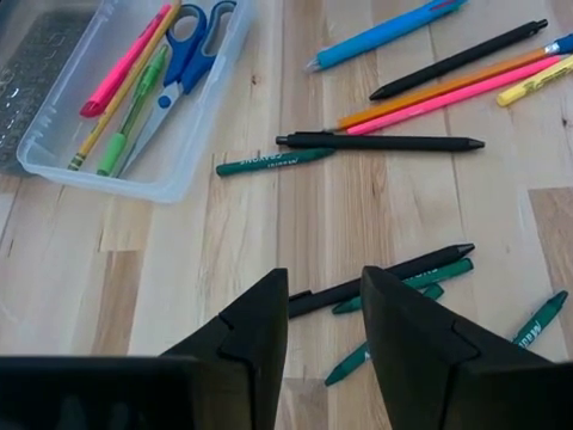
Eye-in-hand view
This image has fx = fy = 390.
The side of the image the pink marker at (531, 69) must move toward to reach the green marker at (441, 274) is the left.
With respect to the green pen at (544, 315), the fingertips show up on the left side of the frame.
If the robot picked up the green pen at (544, 315), it would carry it to the blue-handled scissors at (195, 49) by moving it to the left in the frame.
the green pen at (544, 315) is the destination; in depth from the camera, the blue-handled scissors at (195, 49) goes closer
The vertical direction in the image that takes the gripper away from the pink marker at (531, 69) is down.
Looking at the image, the blue-handled scissors at (195, 49) is positioned relative to the green marker at (441, 274) in this vertical direction: up.
toward the green marker at (441, 274), the camera-relative depth direction for the blue-handled scissors at (195, 49): closer
